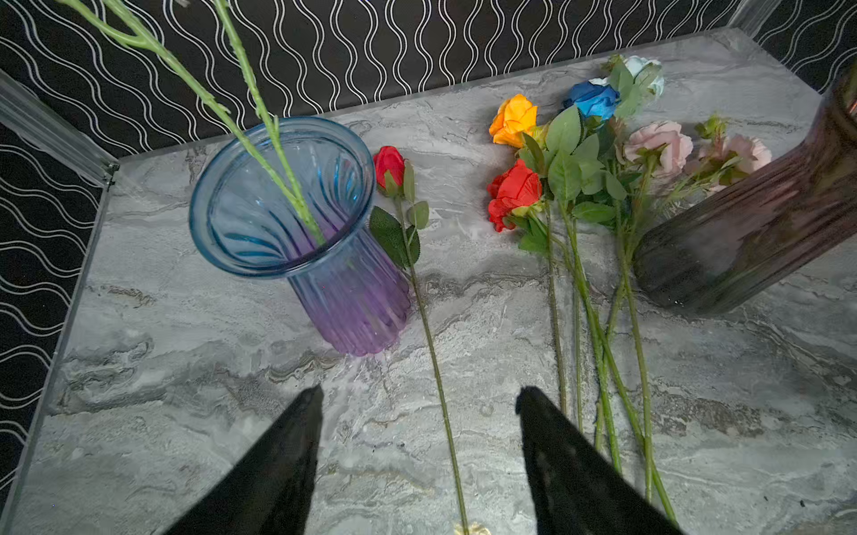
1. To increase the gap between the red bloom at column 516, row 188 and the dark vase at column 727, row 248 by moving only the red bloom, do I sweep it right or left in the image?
left
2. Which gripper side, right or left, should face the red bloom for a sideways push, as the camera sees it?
right
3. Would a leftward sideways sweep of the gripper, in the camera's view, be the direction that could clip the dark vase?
no
